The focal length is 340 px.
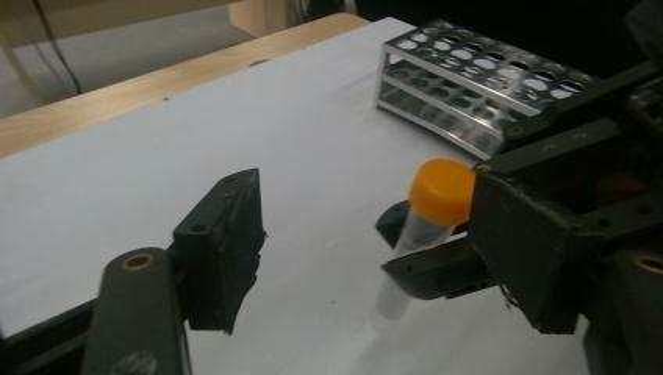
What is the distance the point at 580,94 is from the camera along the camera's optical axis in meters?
0.131

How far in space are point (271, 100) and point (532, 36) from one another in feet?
2.908

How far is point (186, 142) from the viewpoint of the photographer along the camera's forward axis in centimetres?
31.5

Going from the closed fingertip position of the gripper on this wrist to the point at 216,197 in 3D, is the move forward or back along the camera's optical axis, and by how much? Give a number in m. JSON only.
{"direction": "back", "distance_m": 0.027}

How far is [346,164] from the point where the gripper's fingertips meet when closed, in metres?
0.199

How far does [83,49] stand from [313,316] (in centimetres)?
226.5

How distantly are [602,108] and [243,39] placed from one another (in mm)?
2179

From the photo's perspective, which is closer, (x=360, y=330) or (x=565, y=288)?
(x=565, y=288)

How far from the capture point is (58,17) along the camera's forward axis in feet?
3.723

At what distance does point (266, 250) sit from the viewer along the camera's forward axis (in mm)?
240

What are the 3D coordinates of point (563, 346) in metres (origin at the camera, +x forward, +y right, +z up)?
(0.206, 0.142, -0.097)

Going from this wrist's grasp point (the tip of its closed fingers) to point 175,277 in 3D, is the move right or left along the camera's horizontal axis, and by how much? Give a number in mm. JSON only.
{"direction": "left", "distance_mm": 42}

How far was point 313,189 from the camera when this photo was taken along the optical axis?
285 mm

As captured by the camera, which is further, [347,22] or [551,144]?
[347,22]

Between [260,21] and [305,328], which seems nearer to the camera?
[305,328]

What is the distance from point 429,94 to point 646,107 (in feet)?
0.719

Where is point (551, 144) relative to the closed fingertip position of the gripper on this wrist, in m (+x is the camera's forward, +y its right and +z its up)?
(0.014, 0.072, 0.018)

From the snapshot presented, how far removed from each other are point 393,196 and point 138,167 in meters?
0.218

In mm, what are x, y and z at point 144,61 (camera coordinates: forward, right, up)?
(1777, -984, 665)

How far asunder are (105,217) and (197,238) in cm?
22.9

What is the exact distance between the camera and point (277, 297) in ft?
0.712

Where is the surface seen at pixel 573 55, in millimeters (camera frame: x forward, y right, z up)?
(867, 623, 341)

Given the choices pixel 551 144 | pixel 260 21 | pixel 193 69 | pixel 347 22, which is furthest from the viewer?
pixel 260 21

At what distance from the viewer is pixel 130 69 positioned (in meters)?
1.718

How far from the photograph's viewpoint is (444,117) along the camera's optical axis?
1.075 feet

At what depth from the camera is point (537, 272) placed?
7.1 centimetres

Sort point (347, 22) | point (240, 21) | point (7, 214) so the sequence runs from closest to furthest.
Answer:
point (7, 214)
point (347, 22)
point (240, 21)
